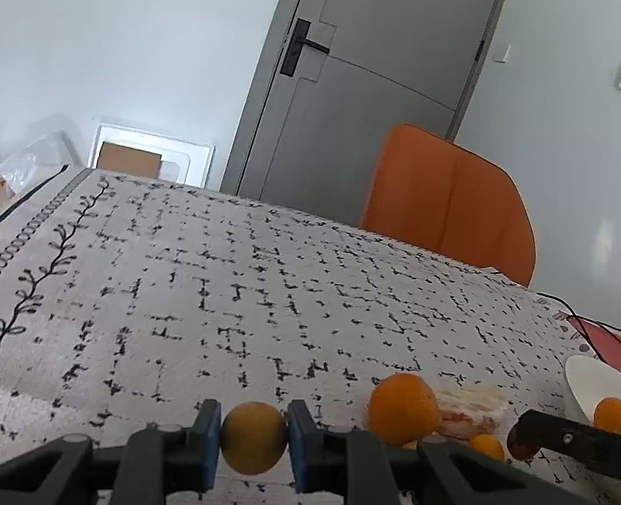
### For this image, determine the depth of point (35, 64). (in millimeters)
Looks like 1305 mm.

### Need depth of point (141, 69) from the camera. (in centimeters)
That's 142.5 cm.

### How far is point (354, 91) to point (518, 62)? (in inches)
Around 26.7 in.

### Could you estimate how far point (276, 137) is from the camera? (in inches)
About 64.8 in from the camera.

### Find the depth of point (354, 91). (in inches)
Around 64.0 in.

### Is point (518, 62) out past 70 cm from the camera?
yes

